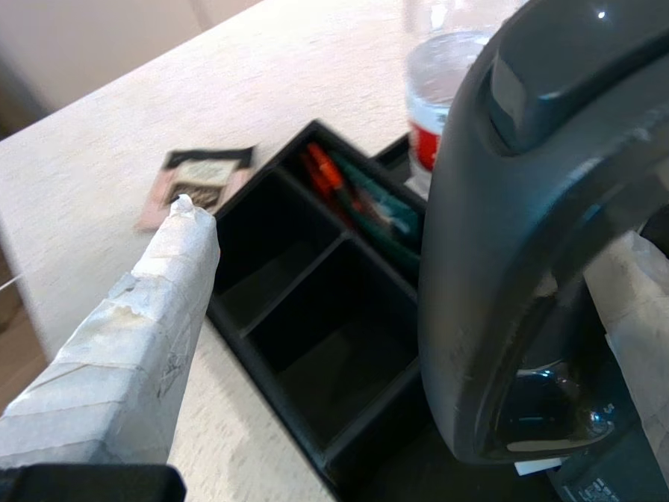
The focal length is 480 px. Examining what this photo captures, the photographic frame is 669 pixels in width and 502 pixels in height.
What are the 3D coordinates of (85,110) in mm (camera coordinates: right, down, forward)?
(-277, -157, 550)

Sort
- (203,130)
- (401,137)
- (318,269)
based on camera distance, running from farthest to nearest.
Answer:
1. (203,130)
2. (401,137)
3. (318,269)

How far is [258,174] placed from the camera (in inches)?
12.55

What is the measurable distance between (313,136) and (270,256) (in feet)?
0.313

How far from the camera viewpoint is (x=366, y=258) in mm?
270

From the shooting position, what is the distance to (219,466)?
274 millimetres

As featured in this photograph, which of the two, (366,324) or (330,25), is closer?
(366,324)

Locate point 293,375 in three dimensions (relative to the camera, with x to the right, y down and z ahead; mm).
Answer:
(-26, 80, 308)

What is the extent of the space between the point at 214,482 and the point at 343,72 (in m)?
0.382

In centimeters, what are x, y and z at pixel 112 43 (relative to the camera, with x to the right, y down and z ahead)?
(-61.6, -57.6, 136.9)

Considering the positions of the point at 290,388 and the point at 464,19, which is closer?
the point at 464,19

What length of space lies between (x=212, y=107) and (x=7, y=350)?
1249 millimetres

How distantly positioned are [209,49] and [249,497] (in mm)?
489

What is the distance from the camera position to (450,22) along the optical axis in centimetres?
21.9

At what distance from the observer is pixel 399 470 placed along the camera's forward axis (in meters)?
0.250

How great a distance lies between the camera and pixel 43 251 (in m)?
0.420

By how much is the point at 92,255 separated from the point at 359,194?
23.8cm

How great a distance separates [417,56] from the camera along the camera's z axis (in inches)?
9.04

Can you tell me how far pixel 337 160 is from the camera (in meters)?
0.311

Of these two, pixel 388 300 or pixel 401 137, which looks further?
pixel 401 137

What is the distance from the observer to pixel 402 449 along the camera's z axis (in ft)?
0.852

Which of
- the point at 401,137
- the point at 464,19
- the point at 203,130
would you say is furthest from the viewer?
the point at 203,130

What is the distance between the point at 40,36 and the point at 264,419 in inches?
55.75
